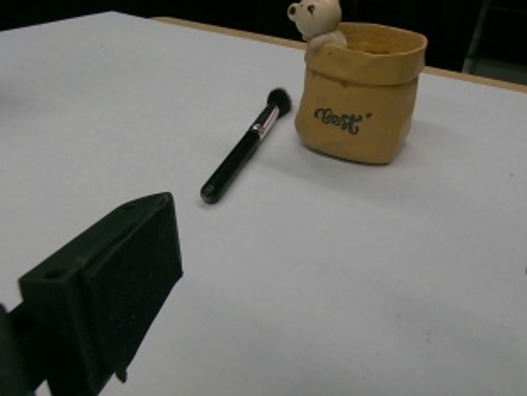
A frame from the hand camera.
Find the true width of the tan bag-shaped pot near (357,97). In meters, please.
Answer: About 0.072 m, judging by the image.
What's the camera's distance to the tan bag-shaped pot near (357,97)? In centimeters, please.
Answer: 22.7 cm from the camera.
